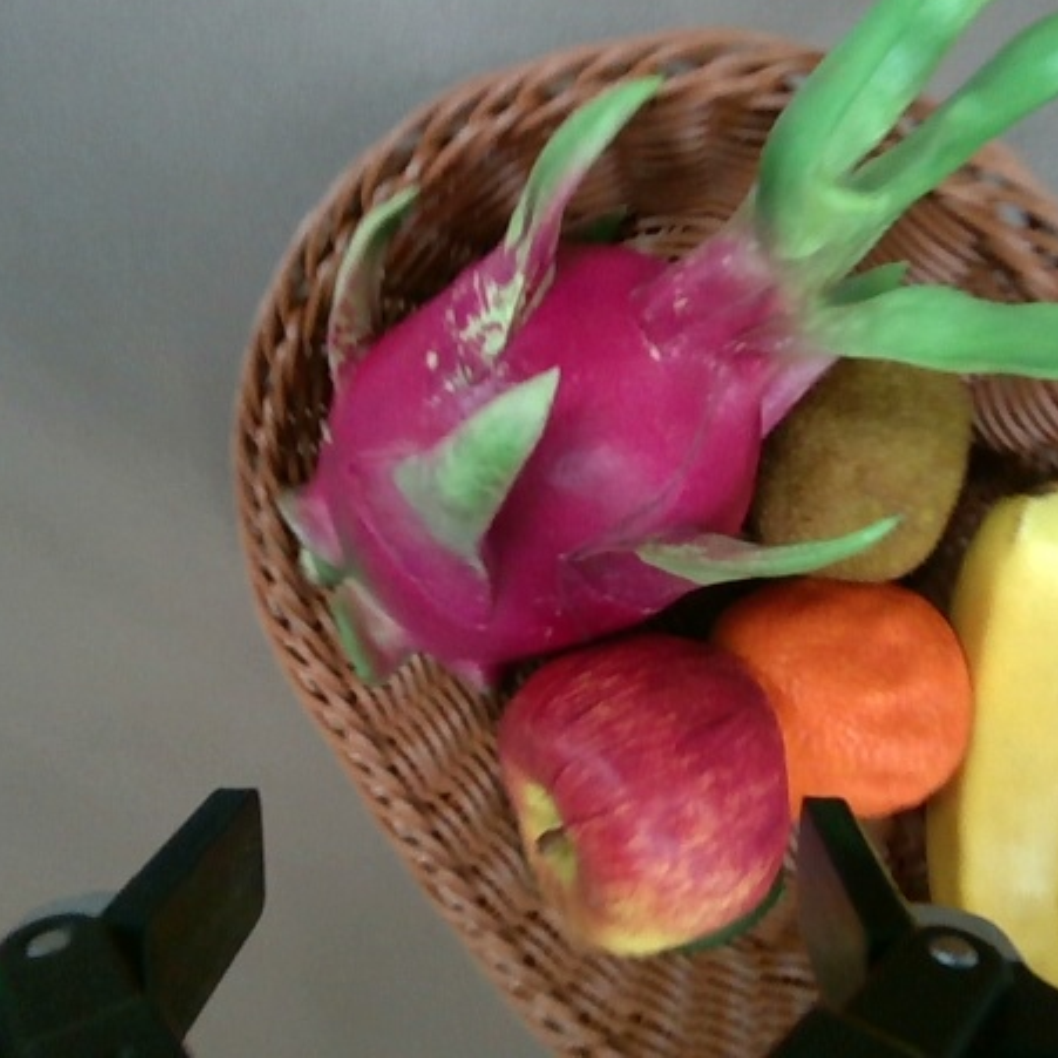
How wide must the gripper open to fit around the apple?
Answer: approx. 2.7 inches
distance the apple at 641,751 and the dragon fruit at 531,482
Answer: approx. 2.5 inches
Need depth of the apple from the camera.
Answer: approx. 7.7 inches
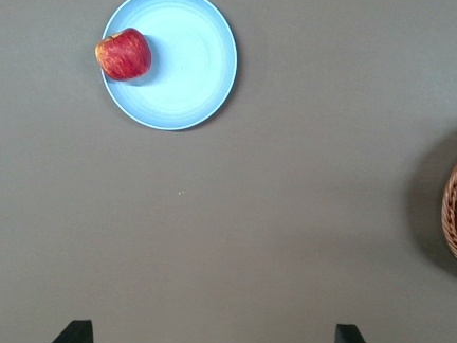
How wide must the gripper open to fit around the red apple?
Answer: approx. 2.8 inches
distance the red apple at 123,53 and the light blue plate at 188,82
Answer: approx. 4.1 inches
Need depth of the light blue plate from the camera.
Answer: approx. 24.0 inches
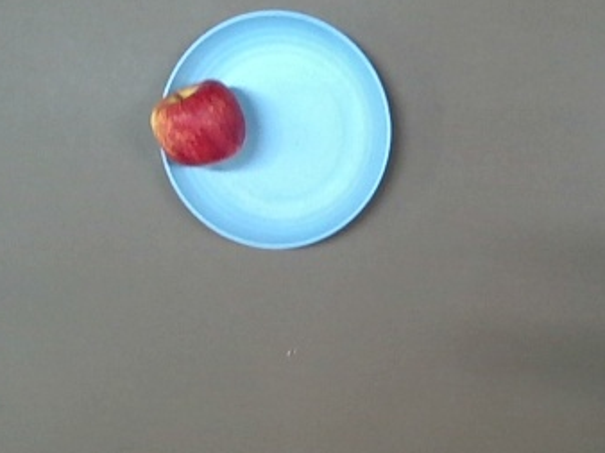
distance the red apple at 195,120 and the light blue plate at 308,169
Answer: approx. 4.2 inches
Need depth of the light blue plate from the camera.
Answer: approx. 23.9 inches
